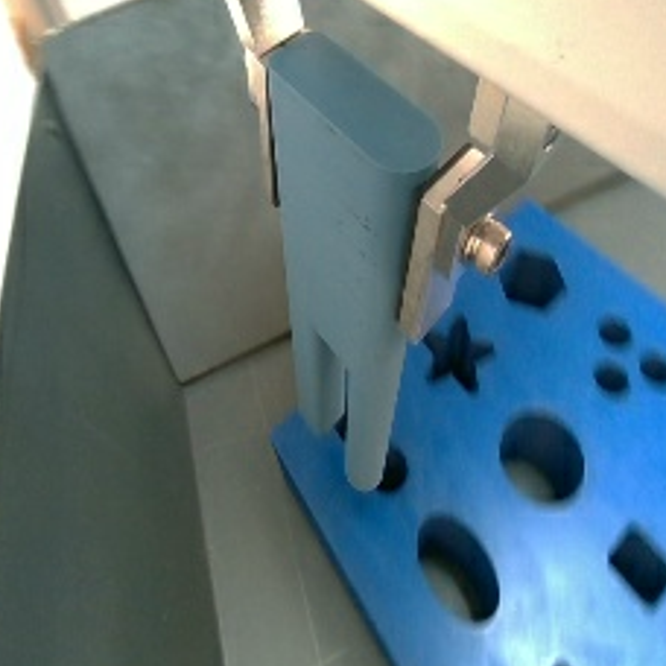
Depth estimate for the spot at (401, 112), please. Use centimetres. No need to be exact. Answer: It's 12 centimetres away.
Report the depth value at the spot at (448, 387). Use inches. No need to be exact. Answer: The spot at (448, 387) sits about 11 inches away.
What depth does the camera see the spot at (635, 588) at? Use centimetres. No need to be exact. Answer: That's 24 centimetres.
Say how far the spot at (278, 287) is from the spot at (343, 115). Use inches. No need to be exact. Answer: My estimate is 10 inches.
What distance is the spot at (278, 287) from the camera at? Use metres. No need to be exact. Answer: Maybe 0.36 metres.
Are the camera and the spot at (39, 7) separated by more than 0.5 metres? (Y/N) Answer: Y
